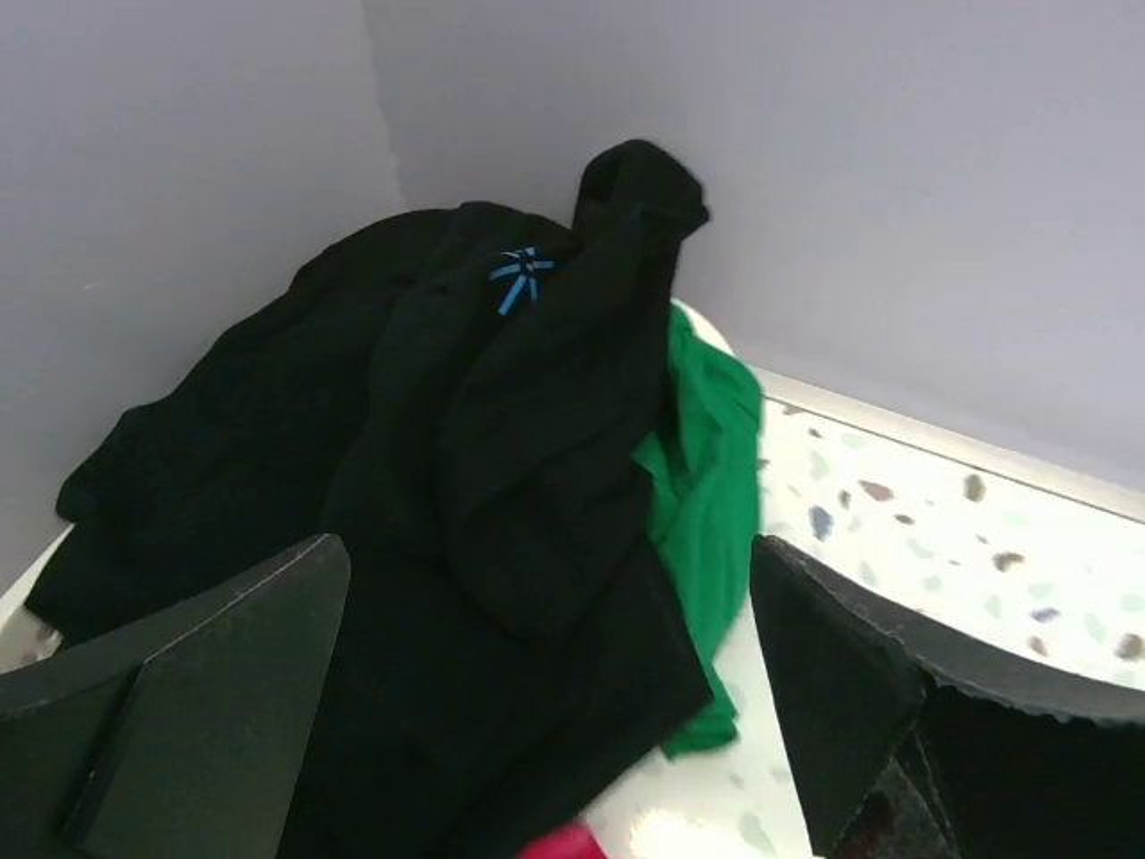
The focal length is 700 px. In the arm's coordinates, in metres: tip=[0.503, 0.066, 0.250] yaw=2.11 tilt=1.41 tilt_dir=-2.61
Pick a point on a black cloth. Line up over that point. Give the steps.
Black cloth: at (514, 657)
Spot straight below the gripper: (552, 683)
Offset right in the picture ≈ -0.014 m
Offset up in the picture ≈ 0.008 m
Picture right, in the arm's axes = (cos(yaw), sin(yaw)) = (cos(2.11), sin(2.11)) = (-0.513, 0.858)
Picture up, in the arm's axes = (-sin(yaw), cos(yaw)) = (-0.858, -0.513)
Move = offset right × picture right + offset up × picture up = -0.014 × (-0.513, 0.858) + 0.008 × (-0.858, -0.513) = (0.000, -0.016) m
Target = tip + move = (0.503, 0.066) + (0.000, -0.016) = (0.503, 0.050) m
Length of the move = √(0.000² + (-0.016)²) = 0.016 m
Already lined up (within 0.02 m)? 0.016 < 0.02, so yes
